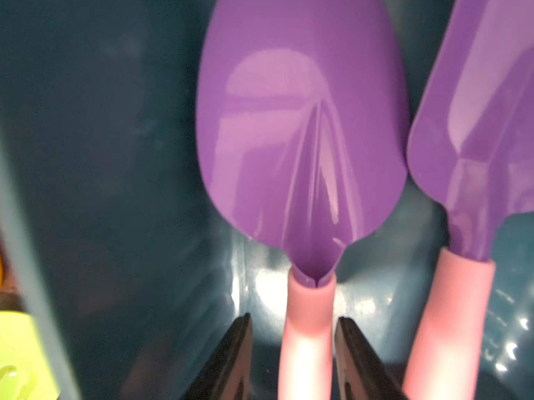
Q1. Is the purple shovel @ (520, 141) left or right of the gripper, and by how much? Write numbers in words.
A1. seven centimetres to the right

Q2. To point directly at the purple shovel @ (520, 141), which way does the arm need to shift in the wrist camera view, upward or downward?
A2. up

